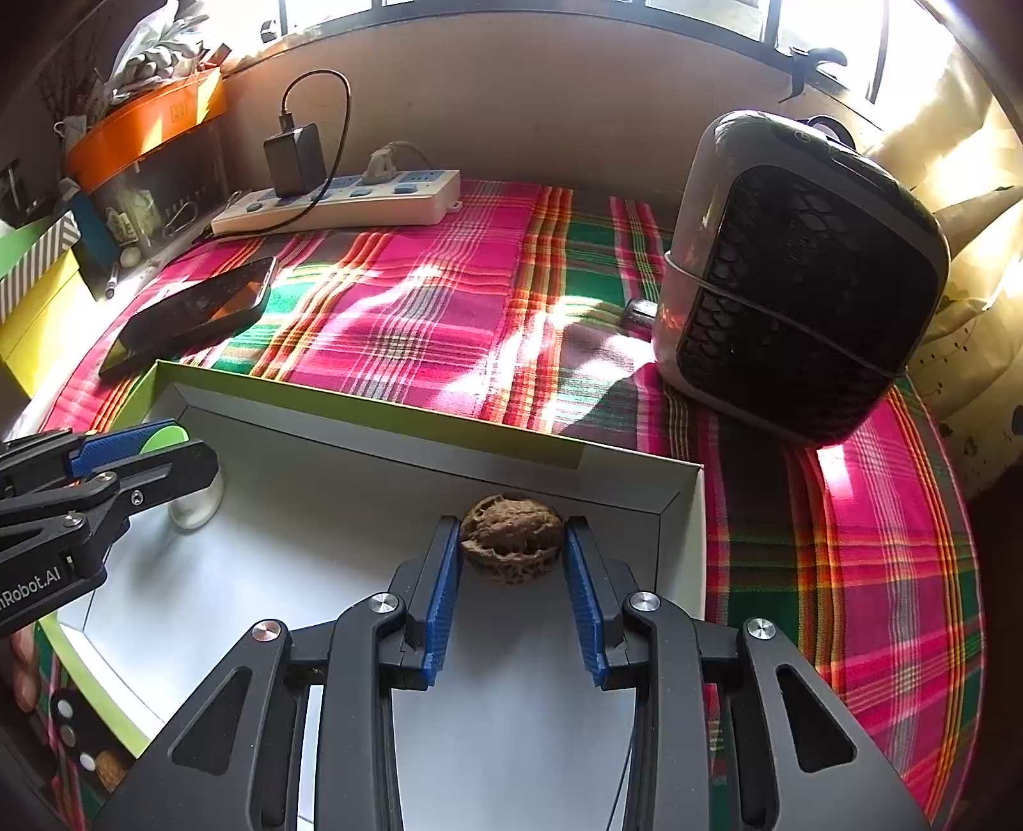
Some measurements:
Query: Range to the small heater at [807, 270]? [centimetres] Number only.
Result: 9.8
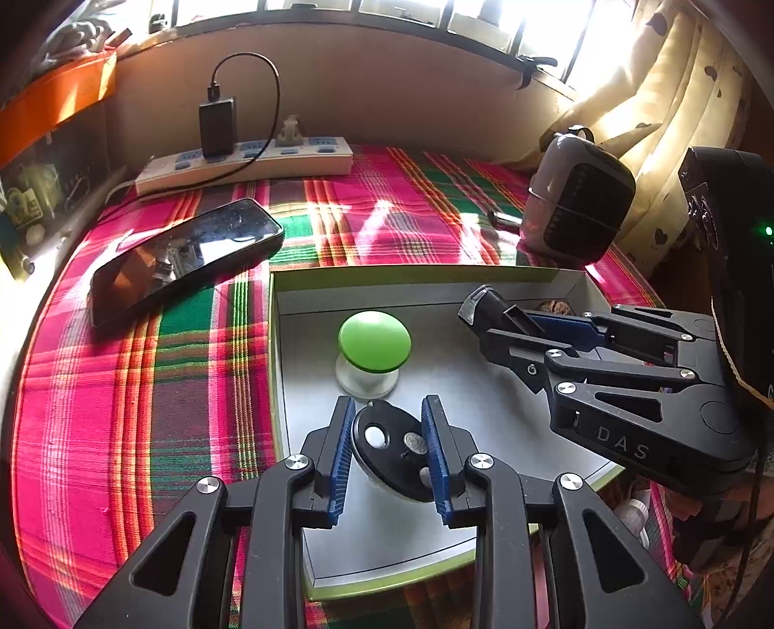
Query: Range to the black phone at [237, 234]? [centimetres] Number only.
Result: 19.4
